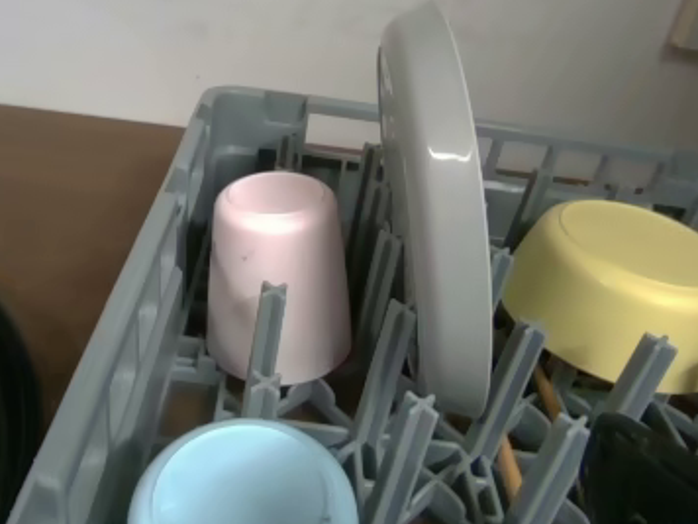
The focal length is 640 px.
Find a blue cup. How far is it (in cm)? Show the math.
Pixel: (242, 497)
Opposite edges: (136, 492), (351, 492)
Apparent size = 351 - 136 = 215 px
True size ≈ 5.5 cm
Depth = focal length * true size / apparent size = 640 * 5.5 / 215 = 16.4 cm
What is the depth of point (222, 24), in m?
0.574
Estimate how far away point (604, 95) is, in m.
0.586
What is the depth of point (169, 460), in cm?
16.7
